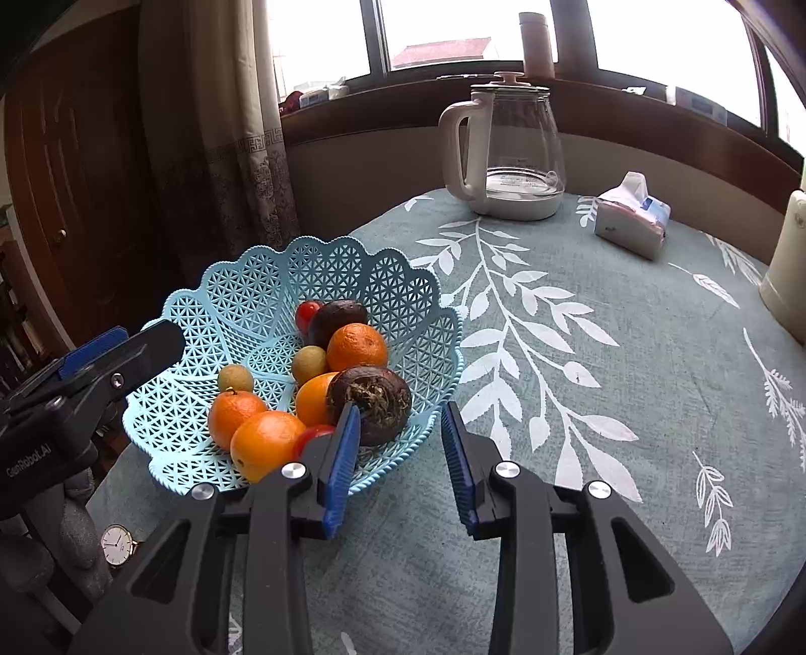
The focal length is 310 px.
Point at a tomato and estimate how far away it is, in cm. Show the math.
Pixel: (309, 308)
Endpoints: (297, 327), (314, 301)
Size in the image = √((314 − 297)² + (327 − 301)²) = 31 px
Real size ≈ 2.4 cm
Distance = focal length × real size ÷ size in the image = 310 × 2.4 ÷ 31 = 24.0 cm
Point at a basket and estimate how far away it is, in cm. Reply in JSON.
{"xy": [239, 315], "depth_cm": 23.3}
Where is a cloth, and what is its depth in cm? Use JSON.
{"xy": [600, 344], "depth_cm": 20.0}
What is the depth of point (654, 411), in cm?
15.1
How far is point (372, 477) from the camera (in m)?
0.111
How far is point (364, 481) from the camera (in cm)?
10.8
